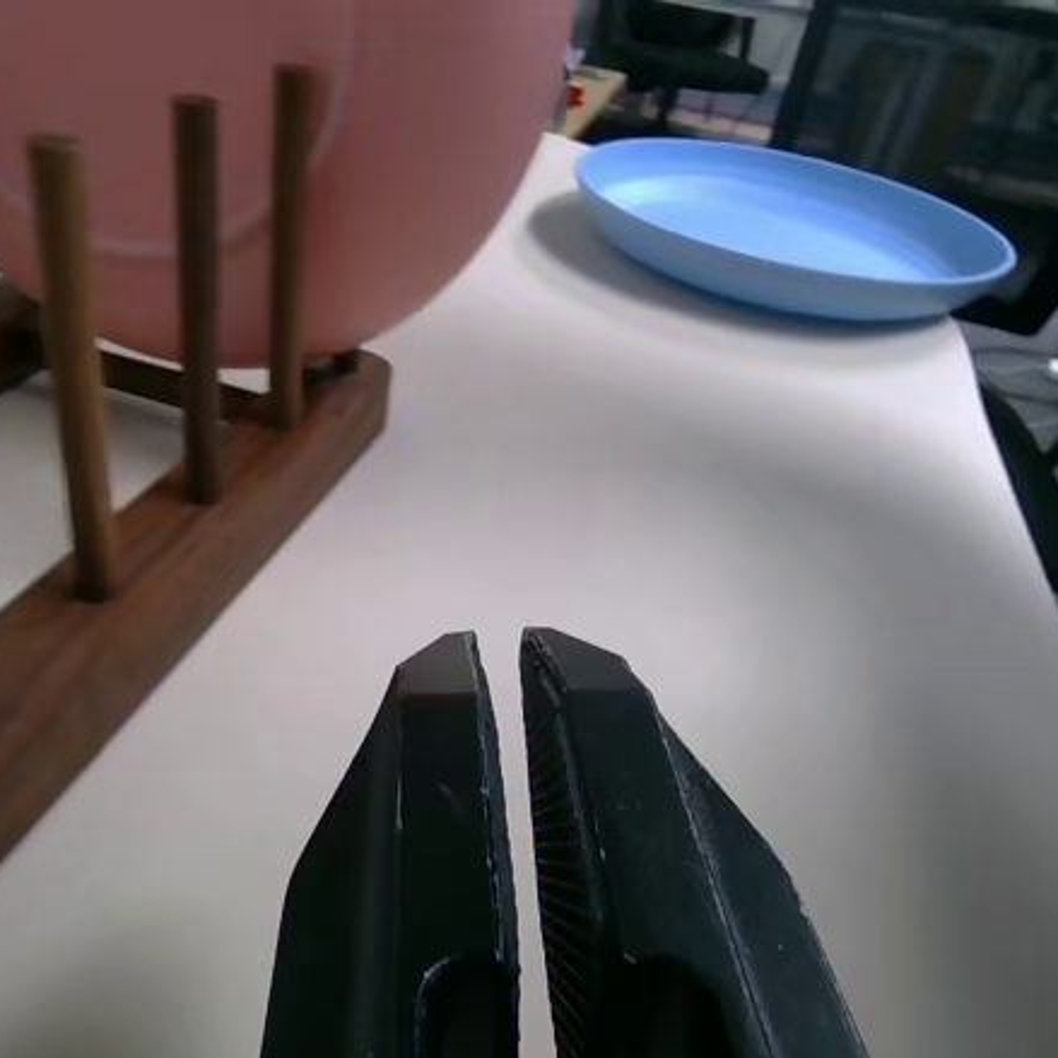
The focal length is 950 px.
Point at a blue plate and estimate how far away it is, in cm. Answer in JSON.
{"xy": [779, 225], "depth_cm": 46.4}
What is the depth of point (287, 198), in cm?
19.9
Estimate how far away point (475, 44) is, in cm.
19.6
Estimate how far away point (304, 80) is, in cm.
18.6
